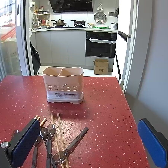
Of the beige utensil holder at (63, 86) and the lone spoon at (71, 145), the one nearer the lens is the lone spoon.
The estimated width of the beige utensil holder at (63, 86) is 15 centimetres.
